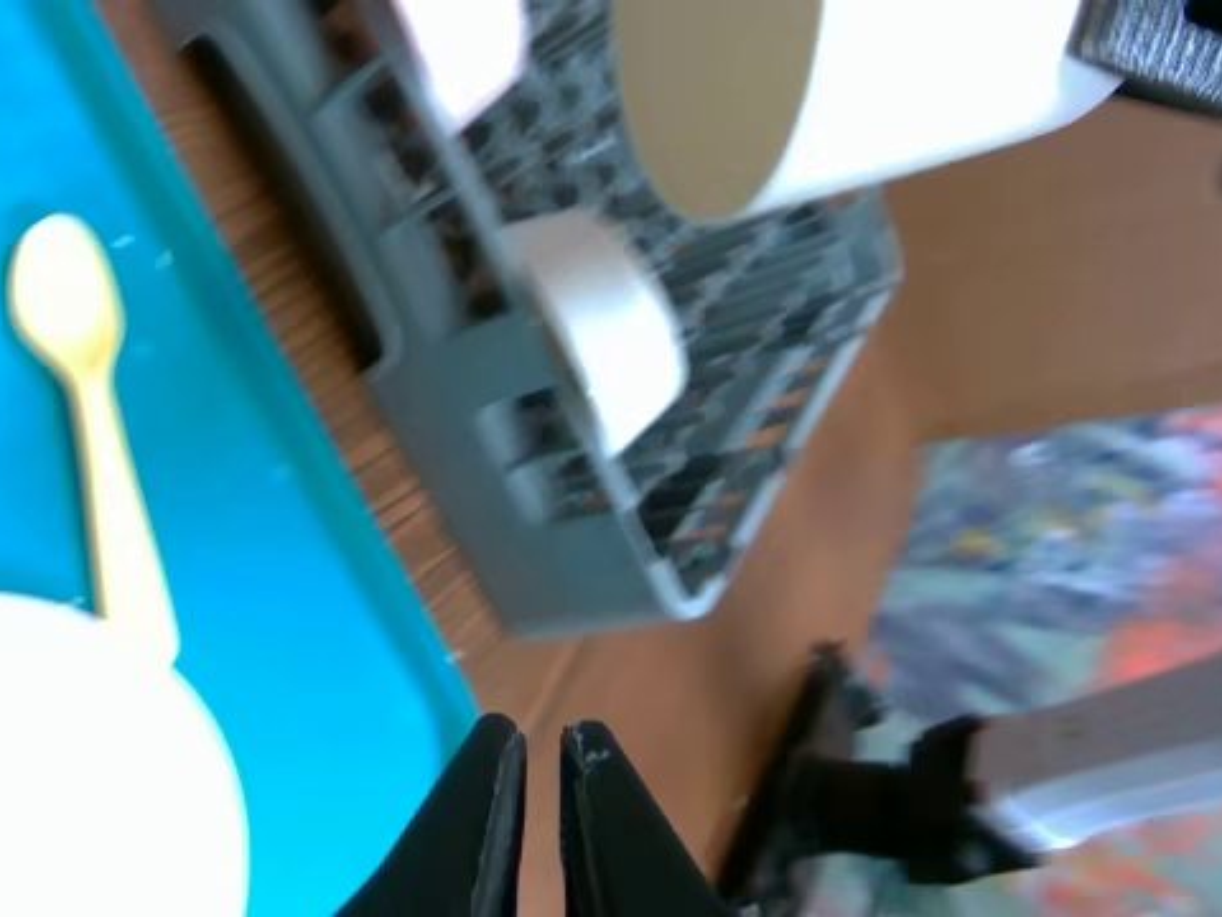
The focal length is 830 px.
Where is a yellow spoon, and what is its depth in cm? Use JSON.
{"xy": [64, 289], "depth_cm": 28.0}
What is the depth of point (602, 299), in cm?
32.7
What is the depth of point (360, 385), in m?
0.39
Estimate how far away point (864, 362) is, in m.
0.90
